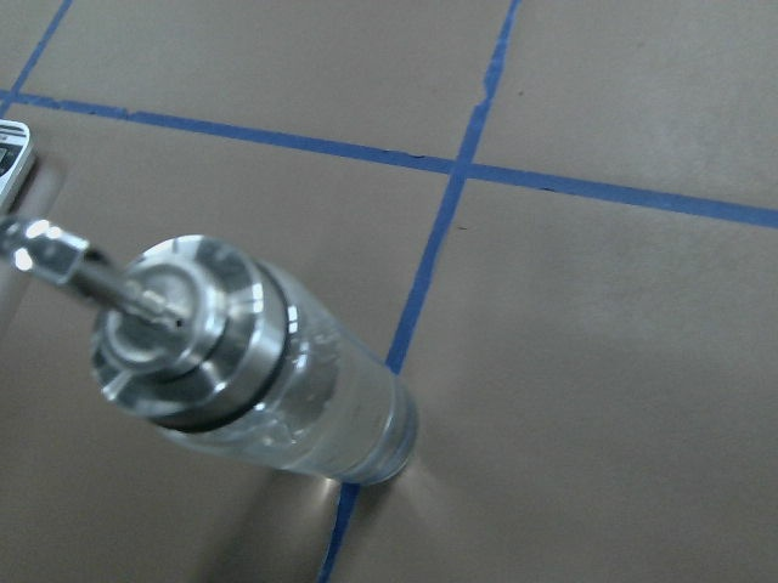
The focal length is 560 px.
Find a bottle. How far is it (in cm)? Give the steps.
Location: (214, 346)
Edge pixels: (160, 428), (245, 254)
Size in the image = √((245 - 160)² + (428 - 254)²) = 194 px
Physical size ≈ 5.0 cm
Depth = focal length × physical size / size in the image = 560 × 5.0 / 194 = 14.4 cm
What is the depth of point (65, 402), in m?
0.345
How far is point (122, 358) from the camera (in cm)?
13.9
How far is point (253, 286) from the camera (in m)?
0.149
